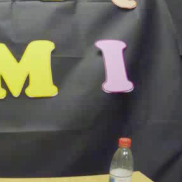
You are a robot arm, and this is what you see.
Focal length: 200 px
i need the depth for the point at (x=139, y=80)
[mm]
about 1072 mm
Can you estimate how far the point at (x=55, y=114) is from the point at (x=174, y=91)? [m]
about 0.66 m
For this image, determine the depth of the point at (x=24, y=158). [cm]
about 84 cm
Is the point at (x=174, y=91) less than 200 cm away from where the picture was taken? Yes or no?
yes
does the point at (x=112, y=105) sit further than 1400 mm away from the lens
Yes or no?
no
